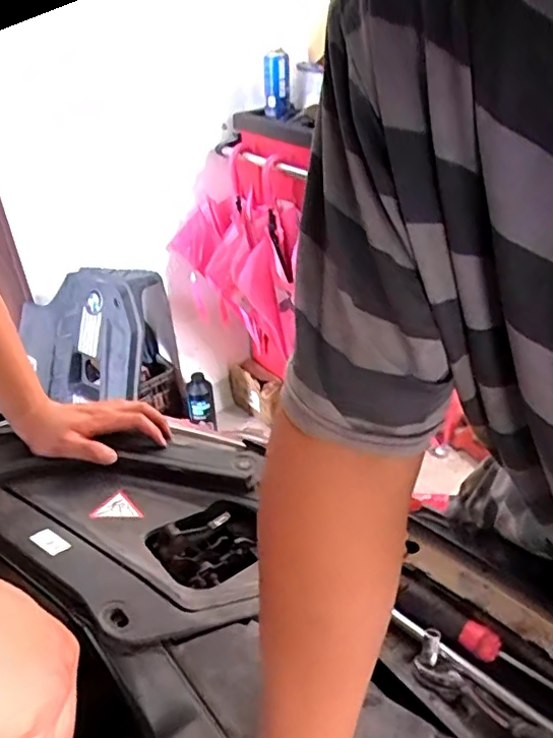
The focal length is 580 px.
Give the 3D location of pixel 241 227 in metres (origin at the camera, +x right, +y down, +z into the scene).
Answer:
(-0.097, -0.391, 1.612)

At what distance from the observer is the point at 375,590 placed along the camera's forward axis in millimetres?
329

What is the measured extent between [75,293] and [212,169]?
1.974 ft

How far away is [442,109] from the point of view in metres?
0.236

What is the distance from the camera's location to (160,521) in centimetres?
64.5

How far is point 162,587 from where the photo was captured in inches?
21.01

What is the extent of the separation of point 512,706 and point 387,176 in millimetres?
423

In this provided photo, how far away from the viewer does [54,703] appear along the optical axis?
10.48 inches

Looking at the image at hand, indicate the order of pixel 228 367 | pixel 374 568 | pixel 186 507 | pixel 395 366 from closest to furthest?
1. pixel 395 366
2. pixel 374 568
3. pixel 186 507
4. pixel 228 367

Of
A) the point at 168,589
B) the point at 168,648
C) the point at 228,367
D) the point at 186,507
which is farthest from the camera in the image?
the point at 228,367

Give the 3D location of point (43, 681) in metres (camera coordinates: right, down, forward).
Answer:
(-0.106, 0.142, 0.265)

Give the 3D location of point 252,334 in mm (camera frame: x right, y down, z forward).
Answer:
(-84, -119, 2046)

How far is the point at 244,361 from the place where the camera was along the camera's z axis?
2.192m

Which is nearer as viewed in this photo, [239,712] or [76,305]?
[239,712]

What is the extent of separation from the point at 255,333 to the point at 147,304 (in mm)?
376

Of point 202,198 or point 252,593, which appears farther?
point 202,198

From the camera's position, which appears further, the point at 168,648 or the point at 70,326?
the point at 70,326

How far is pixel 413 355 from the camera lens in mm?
285

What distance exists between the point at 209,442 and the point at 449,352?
0.508m

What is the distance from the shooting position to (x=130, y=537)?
0.620 m

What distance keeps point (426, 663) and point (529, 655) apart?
0.280 ft

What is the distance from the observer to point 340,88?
0.261 meters

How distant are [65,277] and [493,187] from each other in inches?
73.40
